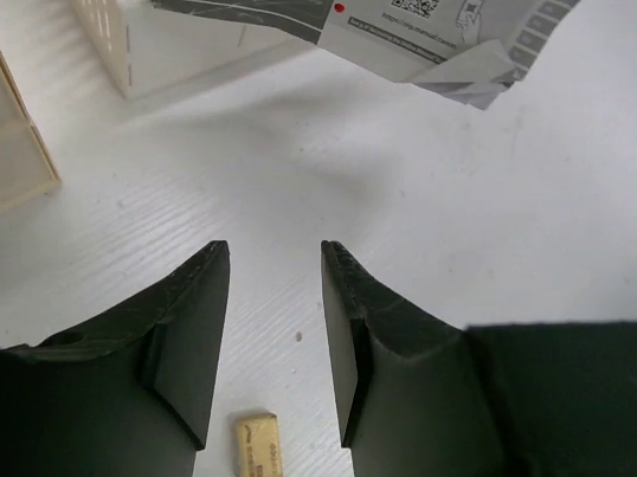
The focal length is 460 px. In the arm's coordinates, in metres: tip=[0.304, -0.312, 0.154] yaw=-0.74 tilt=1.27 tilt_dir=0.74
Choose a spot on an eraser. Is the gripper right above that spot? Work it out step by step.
Eraser: pixel (258, 444)
Where the gripper would land: (214, 308)
Gap right in the image ≈ 0.026 m
Gap up in the image ≈ -0.073 m
Image right, in the arm's axes = (cos(yaw), sin(yaw)) = (cos(-0.74), sin(-0.74)) = (0.738, -0.674)
Image up, in the arm's axes = (-sin(yaw), cos(yaw)) = (0.674, 0.738)
Move = gap right * image right + gap up * image up = 0.026 * (0.738, -0.674) + (-0.073) * (0.674, 0.738) = (-0.030, -0.071) m
Goal = tip + move = (0.304, -0.312) + (-0.030, -0.071) = (0.274, -0.383) m
Length of the move = sqrt((-0.030)^2 + (-0.071)^2) = 0.077 m
Lined up (within 0.02 m)? 0.077 >= 0.02, so no
